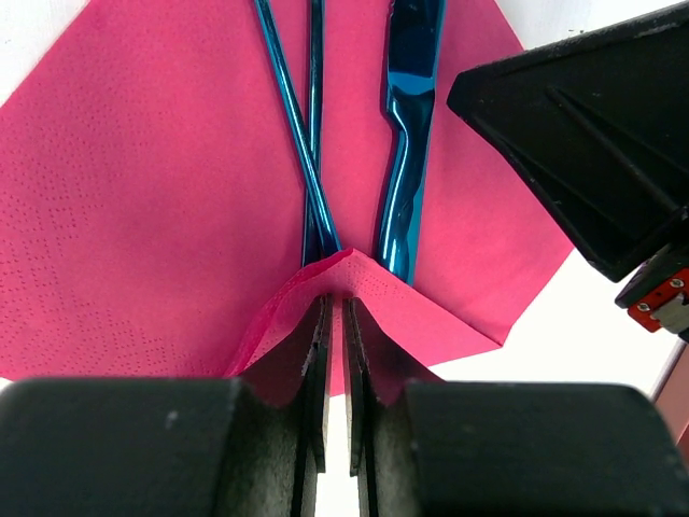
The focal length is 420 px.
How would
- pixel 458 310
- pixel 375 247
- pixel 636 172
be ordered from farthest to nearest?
pixel 458 310, pixel 375 247, pixel 636 172

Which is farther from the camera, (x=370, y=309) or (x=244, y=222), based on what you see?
(x=370, y=309)

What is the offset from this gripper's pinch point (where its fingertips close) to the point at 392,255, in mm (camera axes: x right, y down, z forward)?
(21, -20, 10)

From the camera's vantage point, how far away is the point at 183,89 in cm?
12.5

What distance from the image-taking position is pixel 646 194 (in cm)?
10.3

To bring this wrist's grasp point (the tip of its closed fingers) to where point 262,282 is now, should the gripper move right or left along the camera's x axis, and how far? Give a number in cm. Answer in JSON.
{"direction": "left", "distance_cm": 2.6}

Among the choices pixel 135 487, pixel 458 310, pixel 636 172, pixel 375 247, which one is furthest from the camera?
pixel 458 310

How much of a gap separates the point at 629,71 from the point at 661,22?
0.038 feet

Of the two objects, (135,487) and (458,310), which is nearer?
(135,487)

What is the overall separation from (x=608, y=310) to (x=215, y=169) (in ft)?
0.709

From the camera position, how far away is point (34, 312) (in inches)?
5.00

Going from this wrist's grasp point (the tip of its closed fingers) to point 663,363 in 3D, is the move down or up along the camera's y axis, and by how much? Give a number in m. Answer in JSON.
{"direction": "down", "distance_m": 0.047}

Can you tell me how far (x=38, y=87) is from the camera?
112 millimetres

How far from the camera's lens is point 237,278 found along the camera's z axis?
0.484 feet

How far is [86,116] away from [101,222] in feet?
0.099

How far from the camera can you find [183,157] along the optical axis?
0.130 meters

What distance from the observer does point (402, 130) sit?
14.8 cm

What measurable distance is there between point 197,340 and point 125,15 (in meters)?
0.102

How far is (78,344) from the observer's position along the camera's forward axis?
134mm

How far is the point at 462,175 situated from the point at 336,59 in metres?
0.067

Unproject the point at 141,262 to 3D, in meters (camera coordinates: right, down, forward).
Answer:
(-0.065, 0.000, 0.134)

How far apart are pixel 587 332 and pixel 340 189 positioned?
166mm

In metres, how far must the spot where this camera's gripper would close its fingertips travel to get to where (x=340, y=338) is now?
0.017

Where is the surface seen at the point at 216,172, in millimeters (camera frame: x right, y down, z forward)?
(-41, -28, 135)

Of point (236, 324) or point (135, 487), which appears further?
point (236, 324)

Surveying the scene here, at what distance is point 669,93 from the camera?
0.095m

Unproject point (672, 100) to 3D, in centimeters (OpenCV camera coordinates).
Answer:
(7.4, -3.6, 9.5)
